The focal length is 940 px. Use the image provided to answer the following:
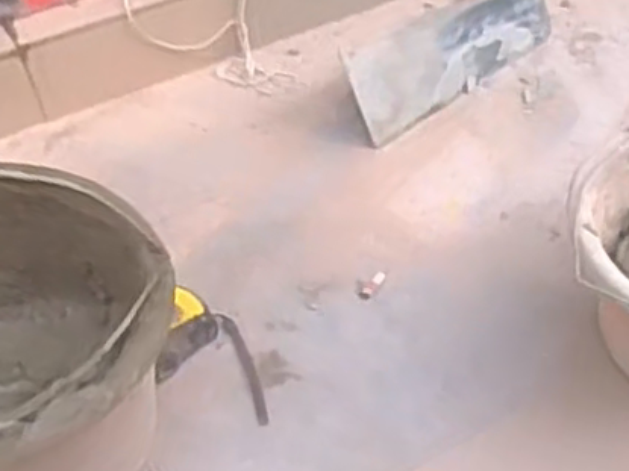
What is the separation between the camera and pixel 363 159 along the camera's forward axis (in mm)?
1017

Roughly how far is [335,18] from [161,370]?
0.517 m

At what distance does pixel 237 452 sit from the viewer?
80.9cm

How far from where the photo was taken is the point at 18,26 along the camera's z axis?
1.044 meters

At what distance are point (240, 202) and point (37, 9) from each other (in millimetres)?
281

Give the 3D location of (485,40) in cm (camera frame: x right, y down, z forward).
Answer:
(20.0, -22.1, 108.9)

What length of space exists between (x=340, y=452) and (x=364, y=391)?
6.1 cm

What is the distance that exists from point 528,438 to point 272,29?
0.578 m

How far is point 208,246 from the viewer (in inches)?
37.84

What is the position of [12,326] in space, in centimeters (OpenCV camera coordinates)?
(-24.8, 8.1, 84.1)

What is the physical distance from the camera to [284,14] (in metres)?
1.136

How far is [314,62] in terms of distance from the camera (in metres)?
1.133

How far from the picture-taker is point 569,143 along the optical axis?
1019 millimetres

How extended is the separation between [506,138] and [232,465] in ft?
1.549

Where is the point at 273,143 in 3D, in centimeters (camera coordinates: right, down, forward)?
(-3.8, -9.5, 104.6)

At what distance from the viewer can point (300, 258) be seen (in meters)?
0.939

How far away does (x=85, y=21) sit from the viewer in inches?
41.72
